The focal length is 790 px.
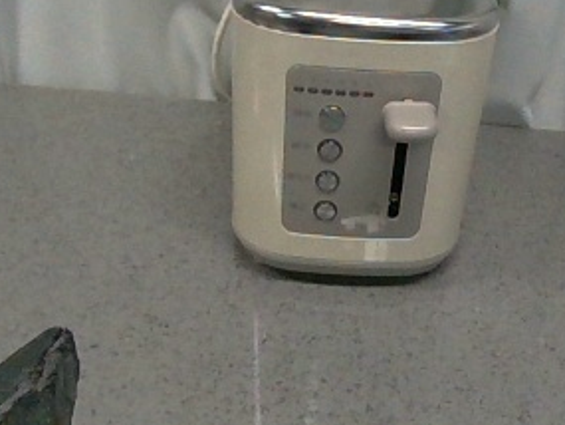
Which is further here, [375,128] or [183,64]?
[183,64]

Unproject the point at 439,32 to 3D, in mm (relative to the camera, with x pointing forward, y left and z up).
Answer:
(416, -83, 95)

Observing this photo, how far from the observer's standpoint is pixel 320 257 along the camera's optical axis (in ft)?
1.625

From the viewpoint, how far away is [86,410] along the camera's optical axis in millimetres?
423

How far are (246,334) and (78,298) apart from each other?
11.1 centimetres

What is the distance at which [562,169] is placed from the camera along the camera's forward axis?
65.8 centimetres

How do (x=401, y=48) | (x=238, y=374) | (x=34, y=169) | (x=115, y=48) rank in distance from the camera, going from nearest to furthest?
(x=401, y=48) → (x=238, y=374) → (x=34, y=169) → (x=115, y=48)

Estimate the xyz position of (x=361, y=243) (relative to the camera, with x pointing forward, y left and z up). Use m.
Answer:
(0.488, -0.049, -0.019)

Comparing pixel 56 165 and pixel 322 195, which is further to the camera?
pixel 56 165

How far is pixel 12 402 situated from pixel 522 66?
2.120 ft

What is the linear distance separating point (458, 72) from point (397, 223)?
0.101 m

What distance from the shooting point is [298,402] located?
1.415 feet

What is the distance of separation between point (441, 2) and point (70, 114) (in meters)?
0.398

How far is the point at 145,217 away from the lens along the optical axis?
58.0 centimetres

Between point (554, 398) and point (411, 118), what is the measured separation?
0.577 feet

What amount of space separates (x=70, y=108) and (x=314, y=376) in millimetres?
399

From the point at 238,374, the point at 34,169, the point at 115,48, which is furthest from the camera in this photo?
the point at 115,48

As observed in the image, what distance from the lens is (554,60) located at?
67.1cm

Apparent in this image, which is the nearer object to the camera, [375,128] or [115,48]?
[375,128]

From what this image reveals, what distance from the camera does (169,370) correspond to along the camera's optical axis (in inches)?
17.71

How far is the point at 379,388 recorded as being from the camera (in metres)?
0.441

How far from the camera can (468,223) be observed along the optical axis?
585 millimetres

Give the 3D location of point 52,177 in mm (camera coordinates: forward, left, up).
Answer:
(627, 179, 27)
